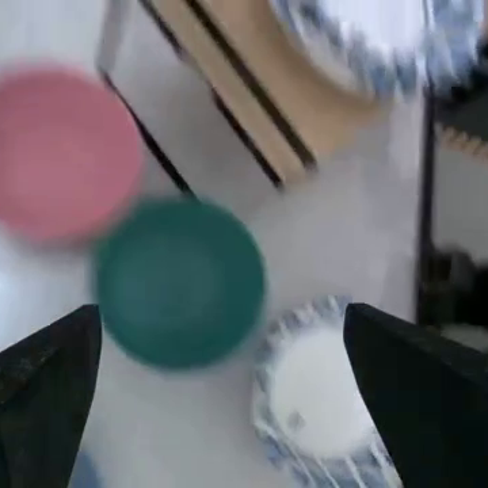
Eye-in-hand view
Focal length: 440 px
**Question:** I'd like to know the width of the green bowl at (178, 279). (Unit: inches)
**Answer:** About 5.9 inches.

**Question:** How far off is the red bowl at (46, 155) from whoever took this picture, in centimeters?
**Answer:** About 42.0 centimeters.

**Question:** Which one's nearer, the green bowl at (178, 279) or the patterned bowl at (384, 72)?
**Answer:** The patterned bowl.

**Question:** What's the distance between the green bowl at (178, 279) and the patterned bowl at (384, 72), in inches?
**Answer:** About 9.9 inches.

